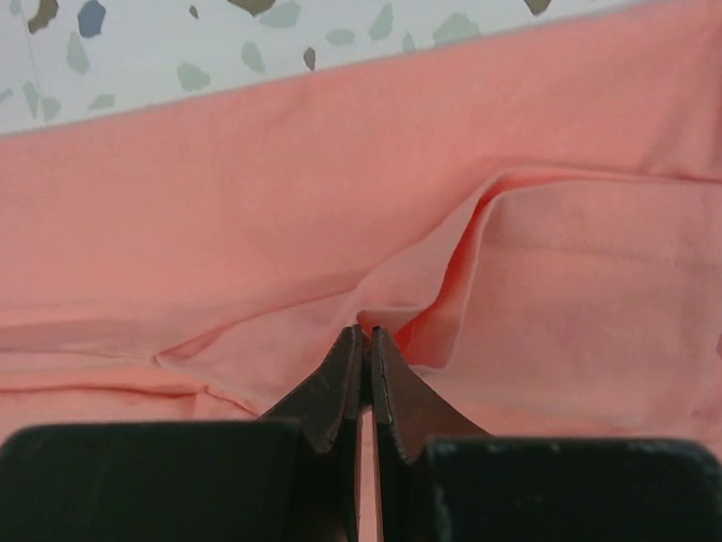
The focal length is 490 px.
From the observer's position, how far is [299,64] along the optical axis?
0.665ft

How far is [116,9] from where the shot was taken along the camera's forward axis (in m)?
0.210

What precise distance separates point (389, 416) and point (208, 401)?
16.4cm

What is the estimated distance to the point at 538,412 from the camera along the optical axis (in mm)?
192

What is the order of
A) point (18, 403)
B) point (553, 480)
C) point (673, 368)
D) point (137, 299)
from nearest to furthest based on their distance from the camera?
point (553, 480) < point (673, 368) < point (137, 299) < point (18, 403)

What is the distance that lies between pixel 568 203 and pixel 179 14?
17.5 cm

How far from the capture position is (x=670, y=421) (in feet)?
0.607

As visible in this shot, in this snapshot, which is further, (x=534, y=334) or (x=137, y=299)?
(x=137, y=299)

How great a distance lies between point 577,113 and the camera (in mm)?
183

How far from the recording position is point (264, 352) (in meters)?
0.215

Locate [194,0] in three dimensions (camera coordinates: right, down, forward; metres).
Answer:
(-0.069, -0.111, 0.205)

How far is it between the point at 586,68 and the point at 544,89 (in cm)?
1.6

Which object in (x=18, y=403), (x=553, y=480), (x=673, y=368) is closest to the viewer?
(x=553, y=480)

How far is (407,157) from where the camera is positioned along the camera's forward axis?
0.195 m

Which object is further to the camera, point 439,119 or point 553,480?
point 439,119

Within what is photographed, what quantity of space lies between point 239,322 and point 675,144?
18.7 centimetres

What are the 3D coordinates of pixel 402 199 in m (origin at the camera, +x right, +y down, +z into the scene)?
(0.017, -0.028, 0.198)

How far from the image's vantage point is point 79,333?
22.7cm

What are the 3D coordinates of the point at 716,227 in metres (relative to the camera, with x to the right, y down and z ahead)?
(0.128, -0.016, 0.173)

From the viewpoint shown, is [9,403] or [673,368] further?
[9,403]

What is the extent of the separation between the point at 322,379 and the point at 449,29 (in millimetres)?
154

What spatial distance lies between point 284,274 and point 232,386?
56mm

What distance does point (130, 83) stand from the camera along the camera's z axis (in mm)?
214
